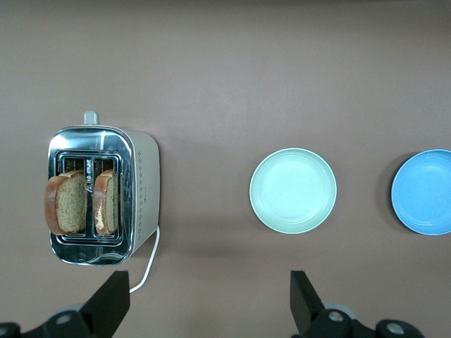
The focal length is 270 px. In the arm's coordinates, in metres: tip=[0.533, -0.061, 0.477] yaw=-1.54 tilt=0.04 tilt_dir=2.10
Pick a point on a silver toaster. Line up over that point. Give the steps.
Silver toaster: at (93, 148)
Spot straight below the gripper: (231, 176)
Offset right in the image ~ -0.229 m
Offset up in the image ~ 0.074 m
Image right, in the arm's axes = (cos(yaw), sin(yaw)) = (cos(-1.54), sin(-1.54)) = (0.031, -1.000)
Image up, in the arm's axes = (-sin(yaw), cos(yaw)) = (1.000, 0.031)
Move = offset right * image right + offset up * image up = -0.229 * (0.031, -1.000) + 0.074 * (1.000, 0.031) = (0.067, 0.231) m
Target = tip + move = (0.533, -0.061) + (0.067, 0.231) = (0.600, 0.170) m
Length of the move = sqrt(0.067**2 + 0.231**2) = 0.241 m
Already lined up (within 0.02 m)? 0.241 >= 0.02, so no
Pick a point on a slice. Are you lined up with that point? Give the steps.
Slice: at (65, 203)
Spot straight below the gripper: (231, 176)
Offset right in the image ~ -0.270 m
Offset up in the image ~ -0.017 m
Image right, in the arm's axes = (cos(yaw), sin(yaw)) = (cos(-1.54), sin(-1.54)) = (0.031, -1.000)
Image up, in the arm's axes = (-sin(yaw), cos(yaw)) = (1.000, 0.031)
Move = offset right * image right + offset up * image up = -0.270 * (0.031, -1.000) + (-0.017) * (1.000, 0.031) = (-0.025, 0.269) m
Target = tip + move = (0.533, -0.061) + (-0.025, 0.269) = (0.508, 0.208) m
Length of the move = sqrt((-0.025)**2 + 0.269**2) = 0.270 m
Lined up (within 0.02 m)? 0.270 >= 0.02, so no
